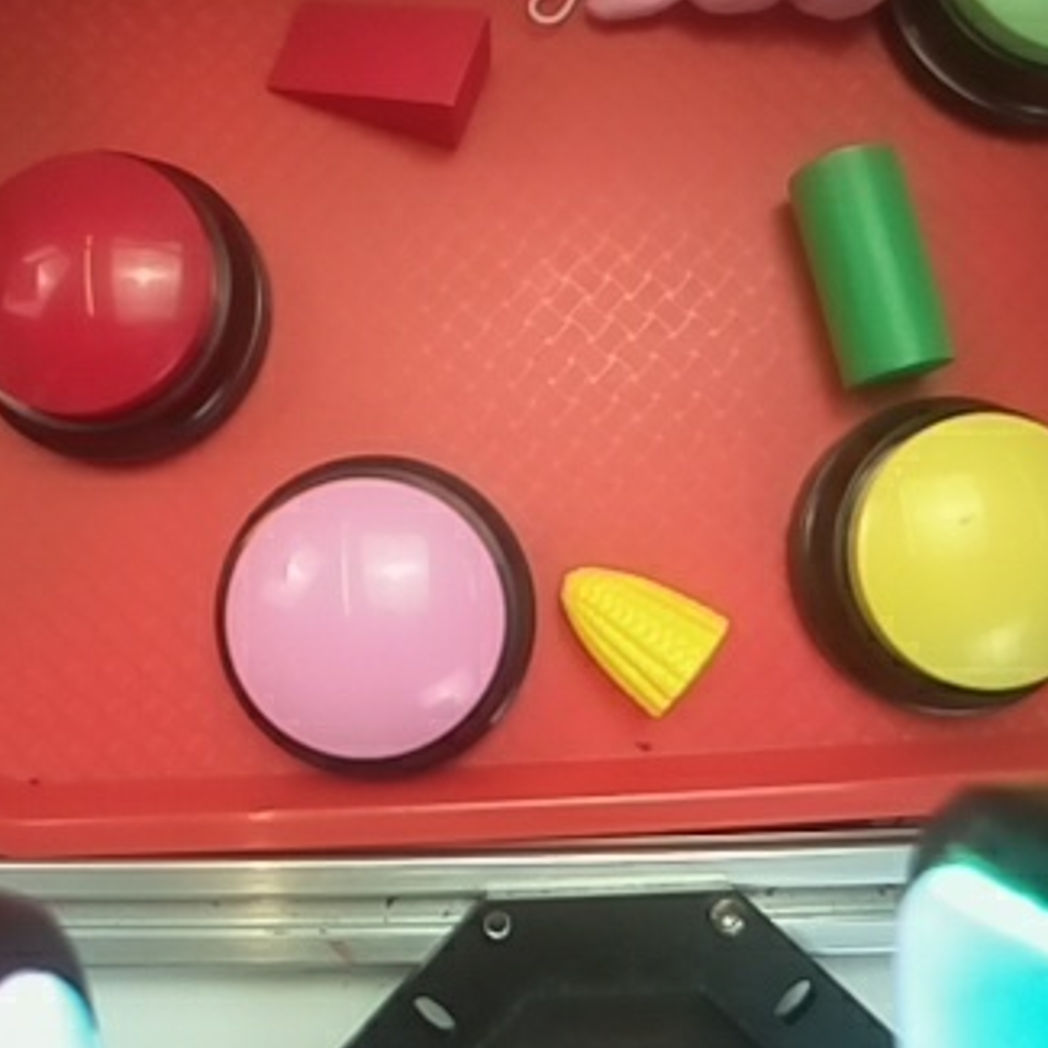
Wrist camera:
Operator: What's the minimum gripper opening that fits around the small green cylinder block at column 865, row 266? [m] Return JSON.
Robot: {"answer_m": 0.030}
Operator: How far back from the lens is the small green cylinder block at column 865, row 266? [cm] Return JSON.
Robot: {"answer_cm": 27.6}
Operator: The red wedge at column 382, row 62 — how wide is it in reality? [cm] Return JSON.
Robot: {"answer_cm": 3.2}
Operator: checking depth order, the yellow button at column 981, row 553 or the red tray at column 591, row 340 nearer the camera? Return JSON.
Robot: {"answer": "yellow button"}
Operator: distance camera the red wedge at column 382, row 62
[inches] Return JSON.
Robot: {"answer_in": 11.6}
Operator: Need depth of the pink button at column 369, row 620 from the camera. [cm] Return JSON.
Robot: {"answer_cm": 26.3}
